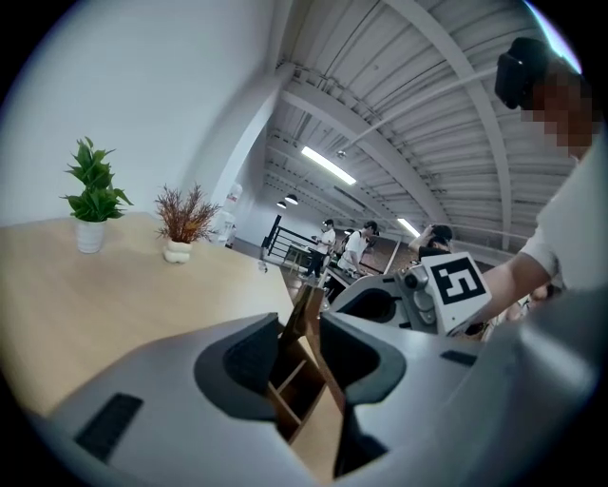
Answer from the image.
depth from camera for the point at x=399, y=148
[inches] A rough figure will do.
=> It's about 70 inches away.
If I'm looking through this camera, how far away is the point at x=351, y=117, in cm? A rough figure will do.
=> Around 154 centimetres.
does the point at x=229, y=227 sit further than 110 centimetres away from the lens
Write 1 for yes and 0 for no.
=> 1
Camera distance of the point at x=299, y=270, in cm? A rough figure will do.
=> Somewhere near 358 centimetres.
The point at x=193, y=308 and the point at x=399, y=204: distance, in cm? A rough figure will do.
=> Best guess: 456 centimetres.
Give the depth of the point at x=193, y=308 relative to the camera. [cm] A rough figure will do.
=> It's about 30 centimetres away.
